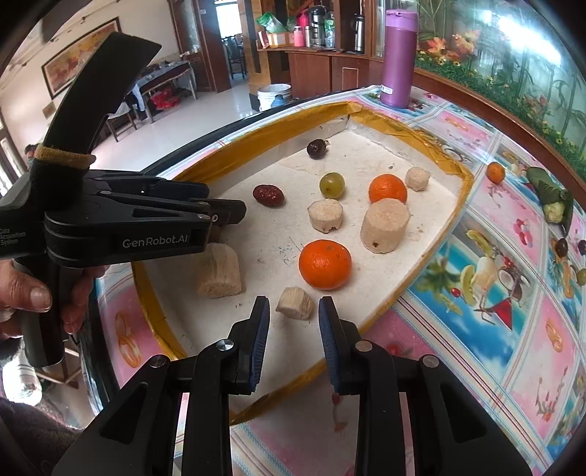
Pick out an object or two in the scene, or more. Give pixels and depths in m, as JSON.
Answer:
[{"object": "small sugarcane chunk", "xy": [296, 303], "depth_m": 0.129}]

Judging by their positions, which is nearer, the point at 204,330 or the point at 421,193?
the point at 204,330

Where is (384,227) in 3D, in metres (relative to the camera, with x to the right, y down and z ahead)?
(0.066, -0.012, 0.149)

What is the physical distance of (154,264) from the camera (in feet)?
0.58

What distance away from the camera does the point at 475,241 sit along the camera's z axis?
0.17 metres

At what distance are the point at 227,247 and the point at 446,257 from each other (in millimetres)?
178

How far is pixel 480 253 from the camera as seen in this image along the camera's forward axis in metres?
0.16

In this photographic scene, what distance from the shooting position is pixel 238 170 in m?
0.22

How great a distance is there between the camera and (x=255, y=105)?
6.821 ft

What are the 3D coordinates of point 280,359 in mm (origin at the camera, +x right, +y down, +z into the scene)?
(-7, 73, 129)

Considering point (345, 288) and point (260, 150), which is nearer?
point (345, 288)

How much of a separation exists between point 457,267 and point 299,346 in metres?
0.15

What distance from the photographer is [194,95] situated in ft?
9.28

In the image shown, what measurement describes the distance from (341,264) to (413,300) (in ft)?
0.22

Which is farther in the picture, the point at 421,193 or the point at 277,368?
the point at 421,193

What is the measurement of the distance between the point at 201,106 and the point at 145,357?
134.20 inches

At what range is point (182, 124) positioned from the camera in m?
2.25

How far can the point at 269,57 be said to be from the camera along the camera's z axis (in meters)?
1.46
